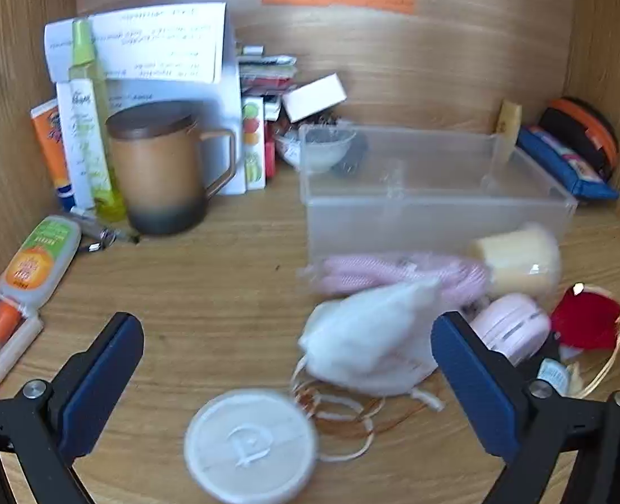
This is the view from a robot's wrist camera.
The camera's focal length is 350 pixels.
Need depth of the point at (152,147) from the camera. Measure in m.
roughly 0.257 meters
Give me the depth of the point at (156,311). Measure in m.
roughly 0.246 meters
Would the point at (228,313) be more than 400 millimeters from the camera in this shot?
no
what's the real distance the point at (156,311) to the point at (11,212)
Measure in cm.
roughly 19.5 centimeters
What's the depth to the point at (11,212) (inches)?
roughly 9.8 inches
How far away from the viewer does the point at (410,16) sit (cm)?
roughly 37.7 centimeters
